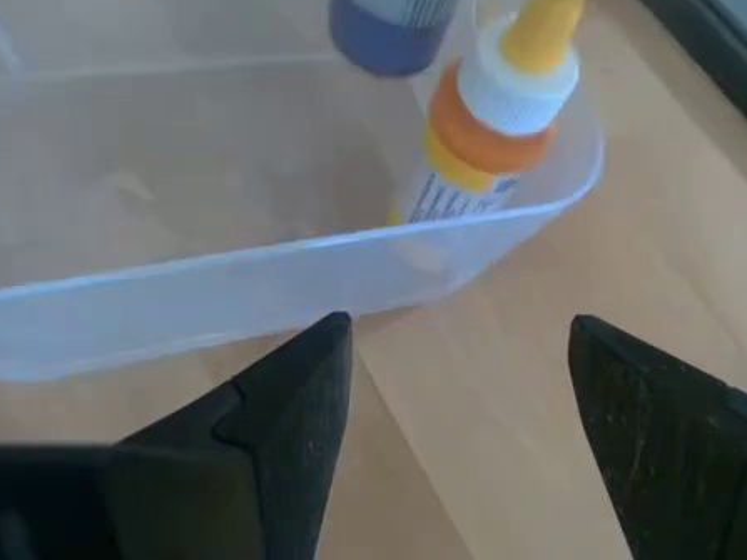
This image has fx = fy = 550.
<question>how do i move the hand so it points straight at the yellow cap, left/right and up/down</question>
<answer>right: 1.7 centimeters / up: 5.9 centimeters</answer>
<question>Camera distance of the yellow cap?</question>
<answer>around 12.1 centimeters</answer>
